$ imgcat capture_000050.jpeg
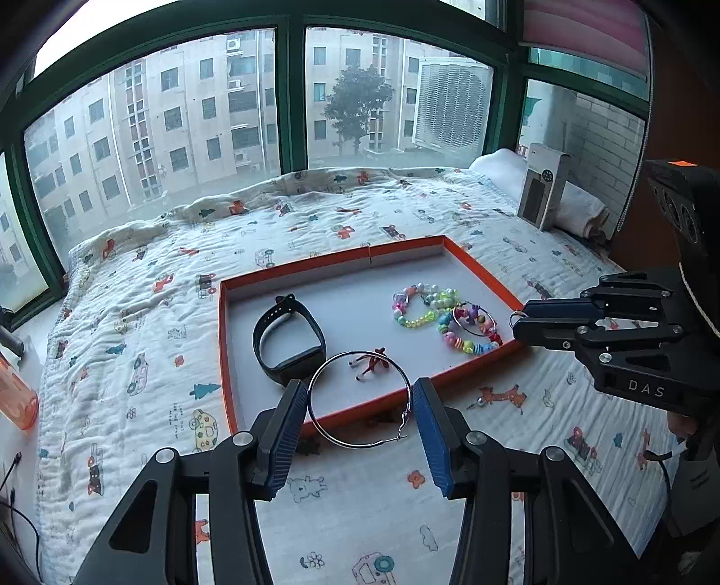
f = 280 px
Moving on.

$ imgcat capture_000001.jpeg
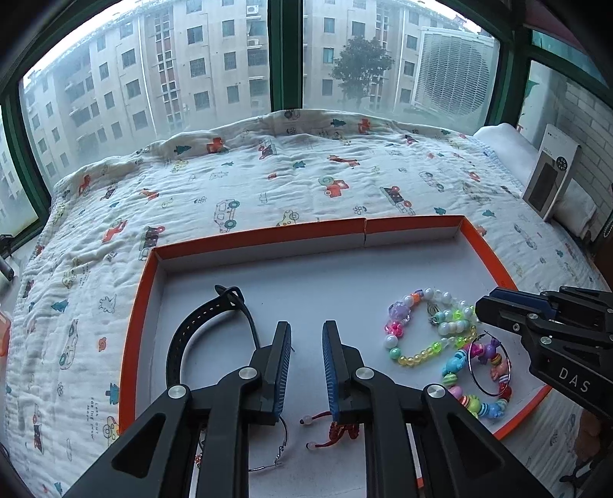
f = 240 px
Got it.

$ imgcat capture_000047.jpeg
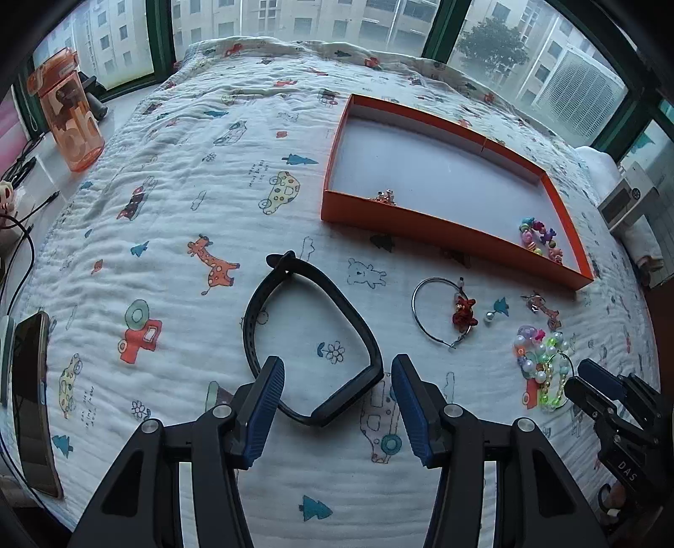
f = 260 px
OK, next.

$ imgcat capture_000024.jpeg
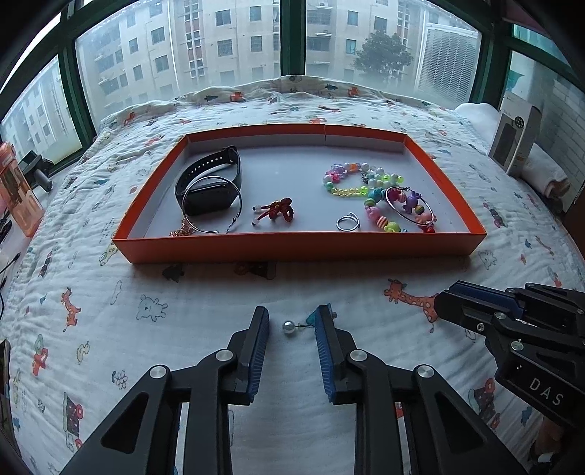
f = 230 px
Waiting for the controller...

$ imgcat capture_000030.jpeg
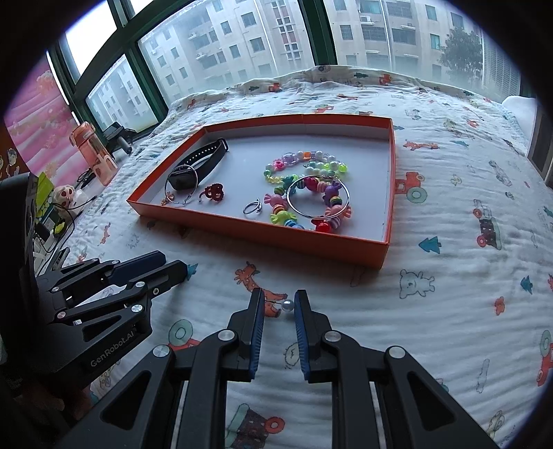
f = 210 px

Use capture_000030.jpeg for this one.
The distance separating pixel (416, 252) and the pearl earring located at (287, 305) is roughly ten centimetres.
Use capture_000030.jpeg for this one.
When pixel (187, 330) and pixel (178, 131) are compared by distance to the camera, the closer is pixel (187, 330).
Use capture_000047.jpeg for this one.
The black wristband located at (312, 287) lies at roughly sixteen centimetres from the camera.
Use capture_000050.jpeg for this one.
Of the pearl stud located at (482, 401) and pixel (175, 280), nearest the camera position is the pearl stud located at (482, 401).
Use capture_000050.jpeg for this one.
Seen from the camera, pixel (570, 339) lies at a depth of twelve centimetres.
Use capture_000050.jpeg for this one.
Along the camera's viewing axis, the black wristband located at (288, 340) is twenty-seven centimetres out.
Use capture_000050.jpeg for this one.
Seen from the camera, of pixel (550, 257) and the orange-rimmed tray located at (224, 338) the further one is pixel (550, 257).
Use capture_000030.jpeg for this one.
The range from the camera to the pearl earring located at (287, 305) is thirteen centimetres.
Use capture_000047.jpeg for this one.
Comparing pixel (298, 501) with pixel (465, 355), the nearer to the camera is pixel (298, 501).
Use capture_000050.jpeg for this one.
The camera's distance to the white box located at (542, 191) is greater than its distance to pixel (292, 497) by twenty-seven centimetres.
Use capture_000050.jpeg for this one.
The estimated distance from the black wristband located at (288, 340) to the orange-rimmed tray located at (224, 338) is six centimetres.
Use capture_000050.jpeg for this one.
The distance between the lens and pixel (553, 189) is forty-one centimetres.
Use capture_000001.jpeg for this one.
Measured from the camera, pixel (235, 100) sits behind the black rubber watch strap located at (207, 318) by eighteen centimetres.
